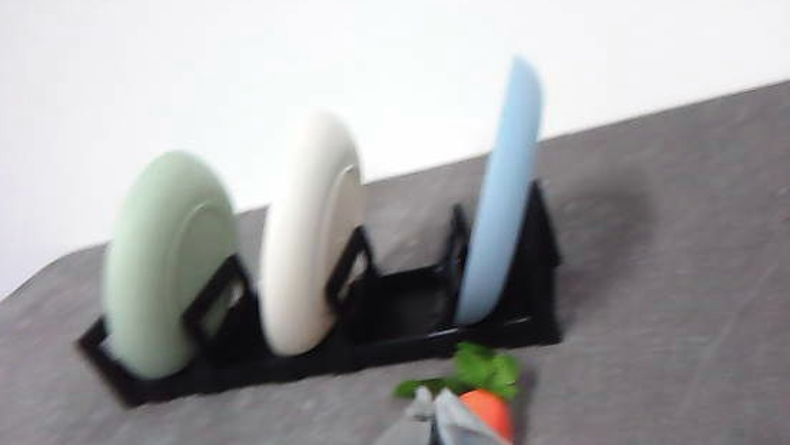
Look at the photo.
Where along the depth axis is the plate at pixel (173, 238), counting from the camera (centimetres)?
About 49.0cm.
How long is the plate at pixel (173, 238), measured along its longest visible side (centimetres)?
Estimated 17.3cm.
